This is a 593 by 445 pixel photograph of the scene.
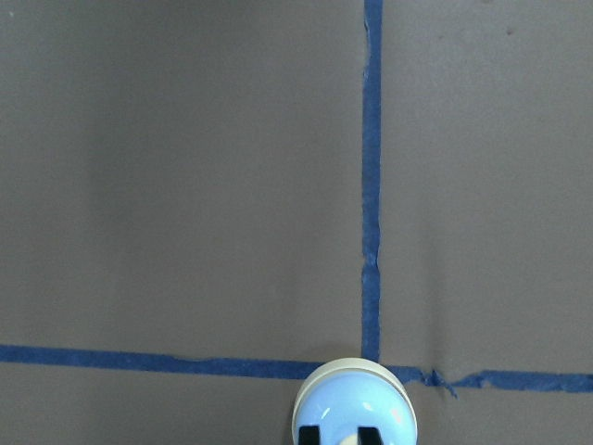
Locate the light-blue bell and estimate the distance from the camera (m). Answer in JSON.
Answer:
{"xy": [357, 409], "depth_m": 0.198}

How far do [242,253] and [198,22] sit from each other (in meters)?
0.136

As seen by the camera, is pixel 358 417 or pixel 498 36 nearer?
pixel 358 417

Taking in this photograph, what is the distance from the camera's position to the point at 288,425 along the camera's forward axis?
23.4cm

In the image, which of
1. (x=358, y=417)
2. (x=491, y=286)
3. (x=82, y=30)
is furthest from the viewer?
(x=82, y=30)

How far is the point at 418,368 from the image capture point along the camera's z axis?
0.231 m

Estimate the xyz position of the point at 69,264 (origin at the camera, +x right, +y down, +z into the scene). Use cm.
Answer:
(-13.1, 2.5, 24.7)

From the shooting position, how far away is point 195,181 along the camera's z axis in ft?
0.800

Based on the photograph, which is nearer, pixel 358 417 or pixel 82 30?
pixel 358 417

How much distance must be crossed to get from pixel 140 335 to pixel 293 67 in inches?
6.86

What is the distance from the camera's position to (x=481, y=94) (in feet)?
0.770

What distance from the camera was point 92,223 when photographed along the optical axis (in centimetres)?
24.7

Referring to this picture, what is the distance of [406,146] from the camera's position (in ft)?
0.775

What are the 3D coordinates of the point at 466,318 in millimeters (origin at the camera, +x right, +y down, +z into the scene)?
(91, 52, 230)

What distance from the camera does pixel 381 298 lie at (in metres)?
0.234

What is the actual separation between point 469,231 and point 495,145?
49mm

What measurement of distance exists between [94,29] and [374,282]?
219 millimetres

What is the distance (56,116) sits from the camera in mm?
252
